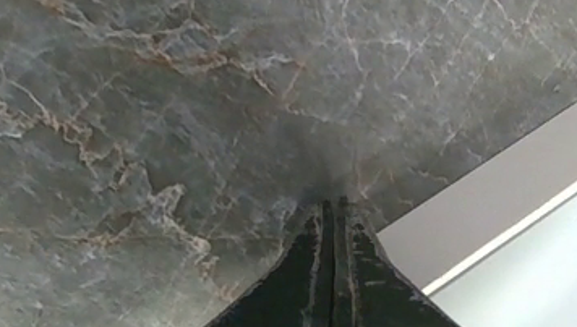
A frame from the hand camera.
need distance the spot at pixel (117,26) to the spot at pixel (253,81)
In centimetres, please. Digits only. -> 2.7
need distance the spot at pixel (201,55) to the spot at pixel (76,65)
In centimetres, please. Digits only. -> 2.1
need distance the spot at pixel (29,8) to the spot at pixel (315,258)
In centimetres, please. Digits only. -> 6.0
